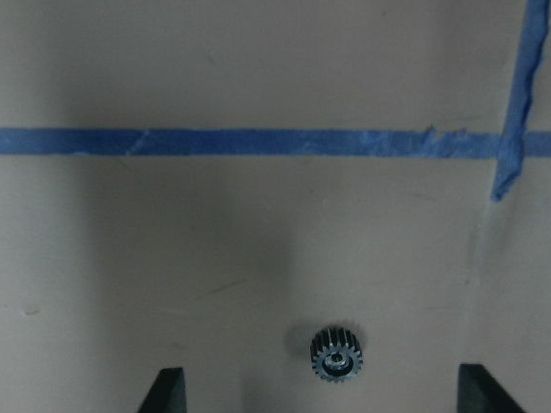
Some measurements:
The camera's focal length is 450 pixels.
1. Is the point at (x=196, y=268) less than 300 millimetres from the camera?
Yes
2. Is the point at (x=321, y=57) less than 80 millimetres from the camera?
No
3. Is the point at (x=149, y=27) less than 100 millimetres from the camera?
No
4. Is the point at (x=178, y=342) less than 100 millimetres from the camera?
No
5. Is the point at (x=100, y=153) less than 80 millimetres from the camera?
No
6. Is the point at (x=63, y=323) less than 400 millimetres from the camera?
Yes
